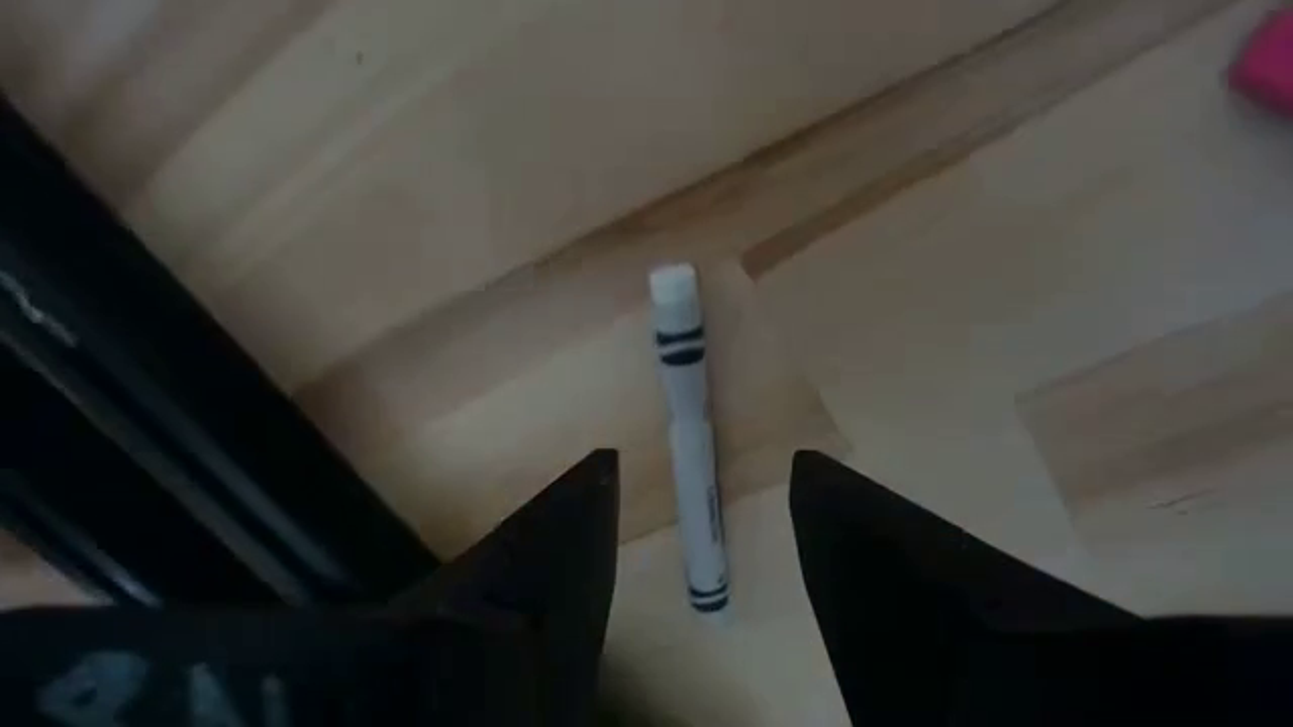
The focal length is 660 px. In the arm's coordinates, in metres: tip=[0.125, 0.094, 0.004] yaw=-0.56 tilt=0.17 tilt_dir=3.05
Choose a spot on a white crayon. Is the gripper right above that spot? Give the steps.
White crayon: at (685, 384)
Spot straight below the gripper: (719, 423)
Offset right in the picture ≈ -0.007 m
Offset up in the picture ≈ 0.009 m
Picture right, in the arm's axes = (cos(yaw), sin(yaw)) = (cos(-0.56), sin(-0.56)) = (0.847, -0.531)
Picture up, in the arm's axes = (-sin(yaw), cos(yaw)) = (0.531, 0.847)
Move = offset right * picture right + offset up * picture up = -0.007 * (0.847, -0.531) + 0.009 * (0.531, 0.847) = (-0.001, 0.011) m
Goal = tip + move = (0.125, 0.094) + (-0.001, 0.011) = (0.124, 0.105) m
Distance to move = sqrt((-0.001)^2 + 0.011^2) = 0.011 m
Lined up (within 0.02 m)? 0.011 < 0.02, so yes
